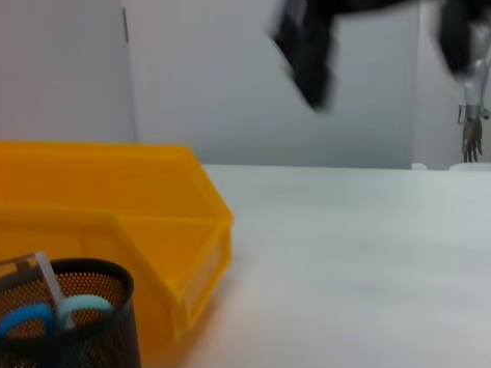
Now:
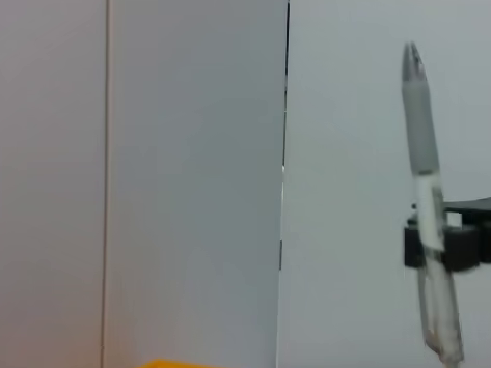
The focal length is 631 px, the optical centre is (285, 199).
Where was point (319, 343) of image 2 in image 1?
[181, 117]
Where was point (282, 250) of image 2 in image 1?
[128, 18]
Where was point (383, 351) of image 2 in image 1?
[247, 119]
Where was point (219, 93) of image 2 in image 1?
out of view
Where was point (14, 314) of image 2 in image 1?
out of view
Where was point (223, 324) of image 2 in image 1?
[67, 102]
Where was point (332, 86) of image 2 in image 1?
out of view
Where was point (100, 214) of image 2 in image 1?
out of view
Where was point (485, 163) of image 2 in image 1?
out of view
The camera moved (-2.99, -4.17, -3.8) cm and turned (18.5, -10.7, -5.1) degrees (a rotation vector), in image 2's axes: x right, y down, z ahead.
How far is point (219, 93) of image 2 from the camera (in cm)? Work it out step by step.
Same point in image 1: out of view, so can't triangulate
Depth by eye ≈ 73.4 cm
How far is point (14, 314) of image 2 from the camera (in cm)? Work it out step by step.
Same point in image 1: out of view, so can't triangulate
Depth by eye ≈ 46.9 cm
